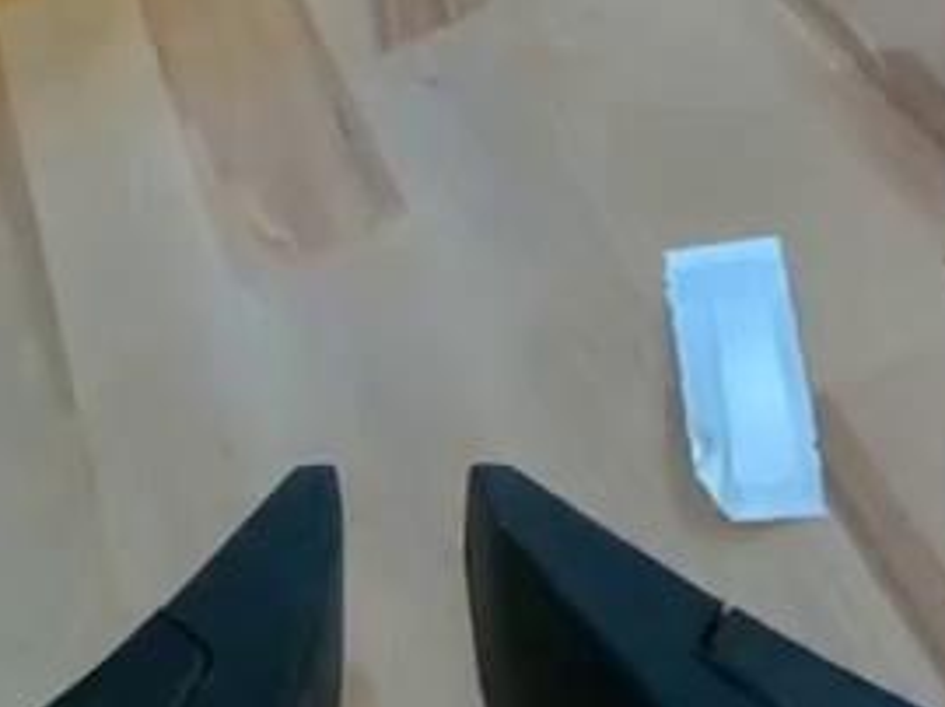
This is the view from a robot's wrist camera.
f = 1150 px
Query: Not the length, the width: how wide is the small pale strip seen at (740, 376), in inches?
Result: Maybe 0.9 inches.
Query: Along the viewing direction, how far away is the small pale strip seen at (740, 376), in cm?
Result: Roughly 21.5 centimetres from the viewpoint.
